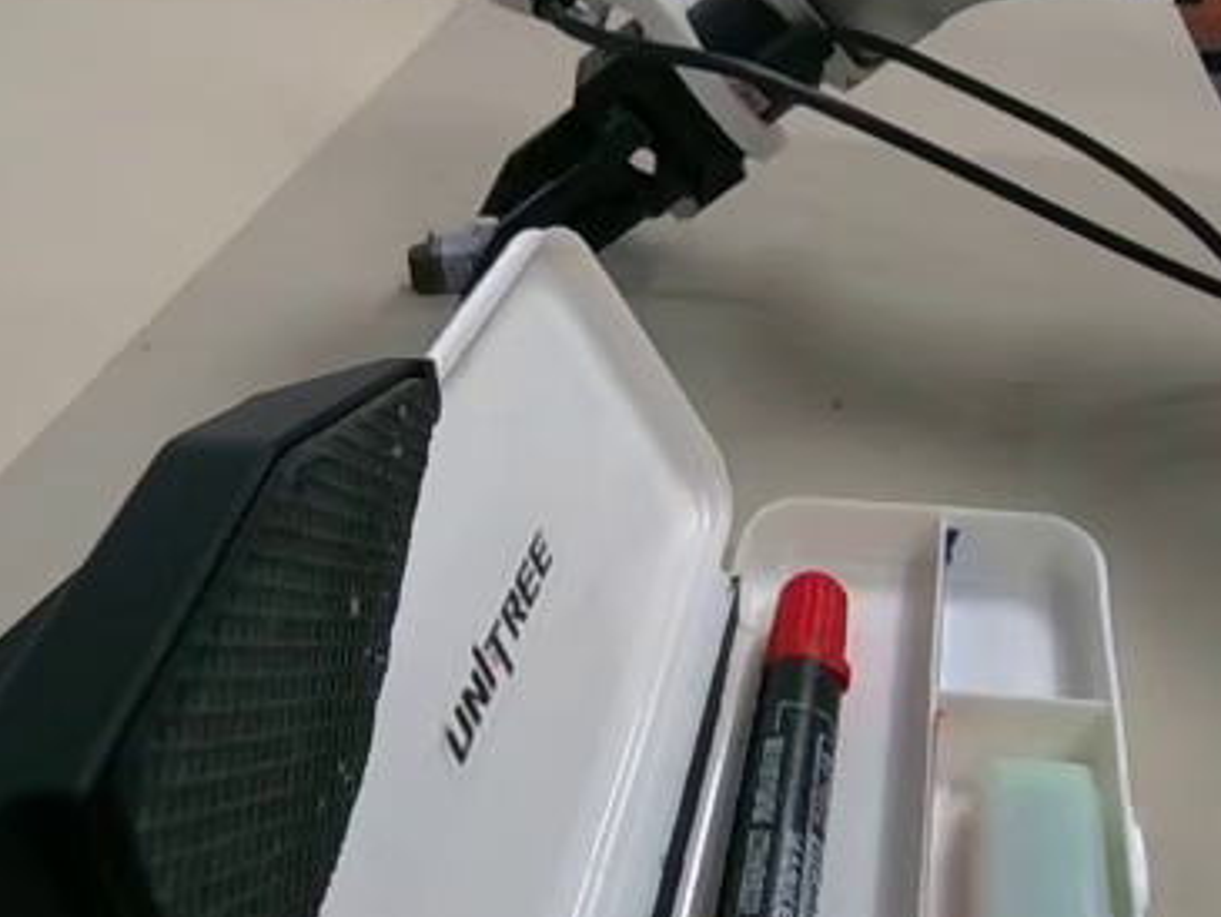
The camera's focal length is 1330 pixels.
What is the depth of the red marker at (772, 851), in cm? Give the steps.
True size ~ 1.7 cm
Opposite edges: (730, 846), (820, 857)
Apparent size = sqrt((820 - 730)**2 + (857 - 846)**2) = 91 px
Depth = focal length * true size / apparent size = 1330 * 1.7 / 91 = 24.8 cm
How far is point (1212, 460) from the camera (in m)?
0.357
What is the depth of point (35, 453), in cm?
38.2
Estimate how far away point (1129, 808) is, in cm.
25.2
